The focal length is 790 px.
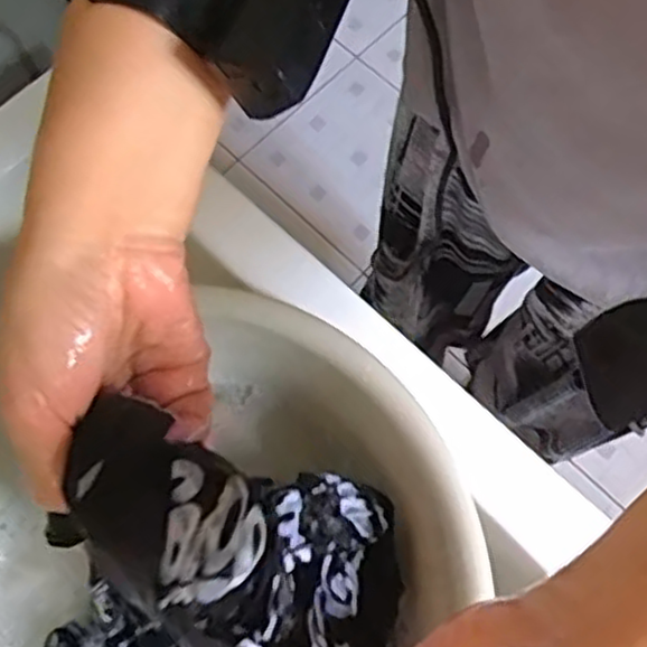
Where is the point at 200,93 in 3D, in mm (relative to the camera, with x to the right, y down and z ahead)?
(-45, -85, 281)

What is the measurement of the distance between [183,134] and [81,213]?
4.7 centimetres

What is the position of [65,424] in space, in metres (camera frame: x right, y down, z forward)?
(-0.085, 0.032, 0.266)

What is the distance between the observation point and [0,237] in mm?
531

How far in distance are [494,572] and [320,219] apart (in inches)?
33.48

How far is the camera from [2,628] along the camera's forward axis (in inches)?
19.65

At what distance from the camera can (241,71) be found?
25.9 centimetres

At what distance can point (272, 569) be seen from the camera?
11.05 inches

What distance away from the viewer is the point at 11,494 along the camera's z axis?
0.51 meters

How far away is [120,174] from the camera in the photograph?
26.9 centimetres

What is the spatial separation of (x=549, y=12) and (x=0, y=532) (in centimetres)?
44.6

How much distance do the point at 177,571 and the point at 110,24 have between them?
18.2 cm

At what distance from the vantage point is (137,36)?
265 mm

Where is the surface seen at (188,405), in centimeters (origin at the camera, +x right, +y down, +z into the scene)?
(-5.0, 2.9, 29.6)

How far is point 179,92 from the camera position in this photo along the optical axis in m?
0.28

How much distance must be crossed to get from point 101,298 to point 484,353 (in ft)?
2.49

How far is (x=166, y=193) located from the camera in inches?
11.02

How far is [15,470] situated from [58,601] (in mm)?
85
